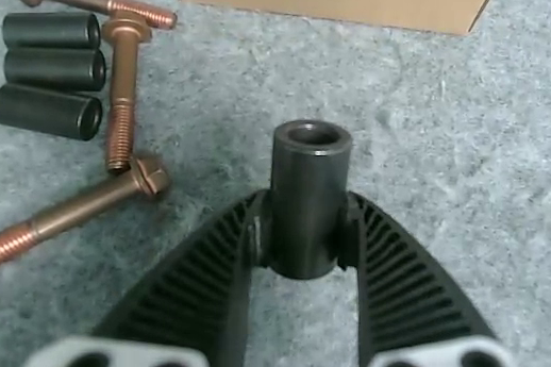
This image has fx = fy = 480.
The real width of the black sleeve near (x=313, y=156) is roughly 1.8 centimetres.
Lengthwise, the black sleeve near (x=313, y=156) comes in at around 4.1 centimetres.
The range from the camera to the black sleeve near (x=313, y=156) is 11.3 centimetres.
